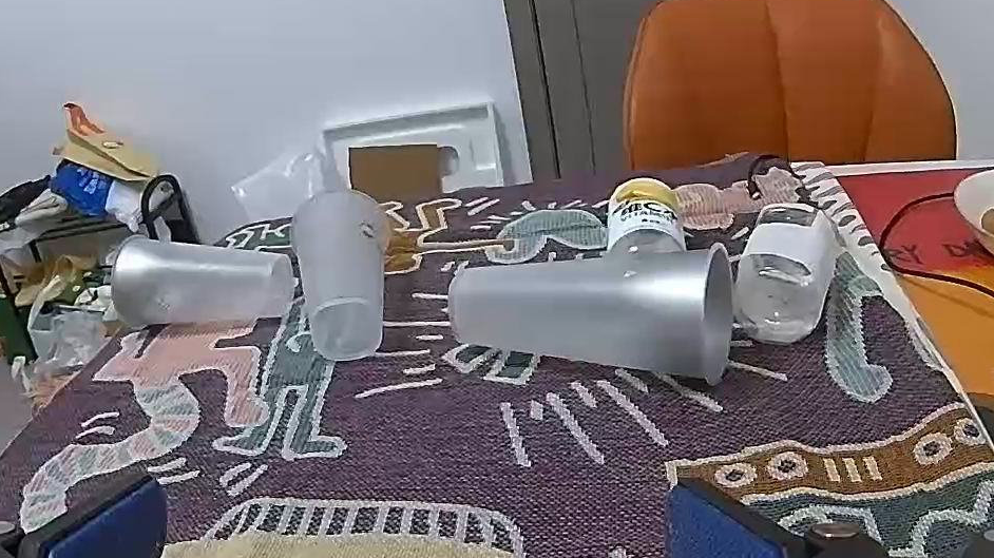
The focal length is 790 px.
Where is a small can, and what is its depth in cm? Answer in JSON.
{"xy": [641, 208], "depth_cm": 57.4}
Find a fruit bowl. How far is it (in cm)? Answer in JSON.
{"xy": [993, 188], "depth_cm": 56.4}
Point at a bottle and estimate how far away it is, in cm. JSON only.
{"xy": [787, 260], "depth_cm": 46.2}
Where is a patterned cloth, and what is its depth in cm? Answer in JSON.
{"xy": [429, 517], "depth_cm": 41.8}
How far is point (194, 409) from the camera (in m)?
0.562
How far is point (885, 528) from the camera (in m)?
0.325
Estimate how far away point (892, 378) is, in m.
0.411
